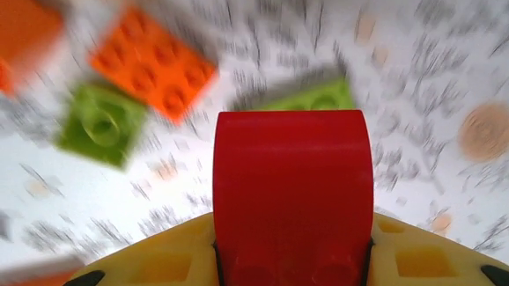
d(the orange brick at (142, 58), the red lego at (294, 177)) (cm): 10.9
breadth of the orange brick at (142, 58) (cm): 3.1
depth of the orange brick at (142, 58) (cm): 14.9
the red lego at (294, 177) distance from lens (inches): 2.6
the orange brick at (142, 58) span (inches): 1.8
